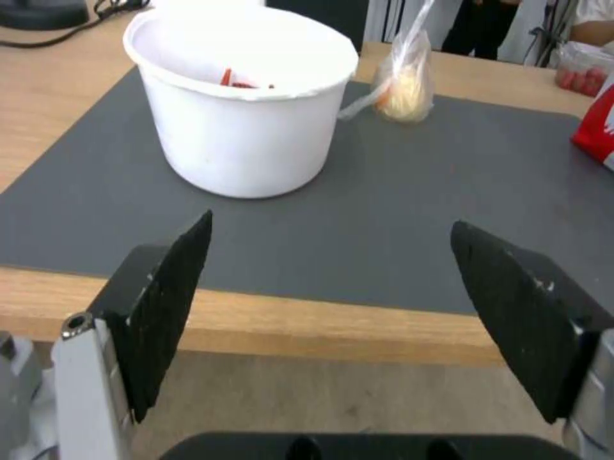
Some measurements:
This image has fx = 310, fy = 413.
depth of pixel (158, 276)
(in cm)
8.9 cm.
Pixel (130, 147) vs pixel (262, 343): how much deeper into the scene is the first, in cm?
10.5 cm.
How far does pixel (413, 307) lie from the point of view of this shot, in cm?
24.5 cm.
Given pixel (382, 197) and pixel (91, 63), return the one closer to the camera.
Pixel (382, 197).
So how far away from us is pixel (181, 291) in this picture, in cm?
10.3 cm.
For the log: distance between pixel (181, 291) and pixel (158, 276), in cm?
1.5 cm.
